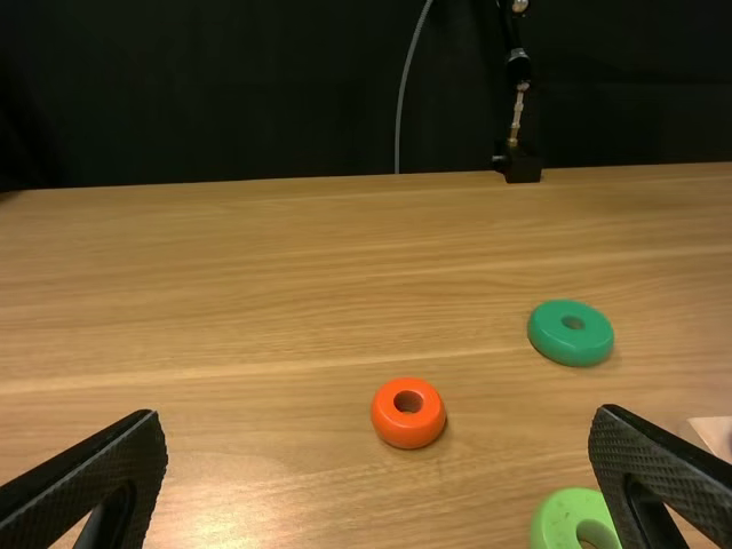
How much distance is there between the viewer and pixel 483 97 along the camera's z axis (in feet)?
2.178

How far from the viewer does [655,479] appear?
63 millimetres

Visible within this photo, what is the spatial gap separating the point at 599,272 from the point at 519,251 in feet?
0.243

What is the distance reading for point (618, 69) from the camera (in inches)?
26.50

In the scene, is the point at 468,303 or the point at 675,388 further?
the point at 468,303

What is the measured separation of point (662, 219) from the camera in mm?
502

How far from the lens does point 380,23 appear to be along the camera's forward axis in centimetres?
60.1

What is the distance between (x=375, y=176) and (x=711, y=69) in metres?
0.557

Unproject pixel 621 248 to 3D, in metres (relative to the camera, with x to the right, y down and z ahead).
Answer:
(0.251, -0.024, 0.445)

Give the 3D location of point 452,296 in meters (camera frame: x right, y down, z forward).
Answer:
(0.069, 0.021, 0.377)

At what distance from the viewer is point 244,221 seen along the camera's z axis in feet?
1.612

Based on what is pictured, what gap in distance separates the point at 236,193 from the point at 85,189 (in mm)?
196

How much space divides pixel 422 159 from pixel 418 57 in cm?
14.9

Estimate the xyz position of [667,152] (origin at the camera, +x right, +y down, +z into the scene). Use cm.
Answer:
(50.0, -20.2, 74.5)

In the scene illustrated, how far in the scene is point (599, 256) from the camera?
1.416 ft

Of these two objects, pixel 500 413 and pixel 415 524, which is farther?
pixel 500 413

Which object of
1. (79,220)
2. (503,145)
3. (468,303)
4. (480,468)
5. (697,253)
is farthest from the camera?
(503,145)

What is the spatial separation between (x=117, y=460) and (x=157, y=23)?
0.658 m

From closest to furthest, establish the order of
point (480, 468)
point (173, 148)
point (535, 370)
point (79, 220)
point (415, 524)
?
1. point (415, 524)
2. point (480, 468)
3. point (535, 370)
4. point (79, 220)
5. point (173, 148)

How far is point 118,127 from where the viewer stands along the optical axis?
2.076 ft

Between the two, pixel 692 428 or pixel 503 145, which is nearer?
pixel 692 428

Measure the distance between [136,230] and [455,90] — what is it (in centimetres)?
47.2

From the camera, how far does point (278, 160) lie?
68.6cm
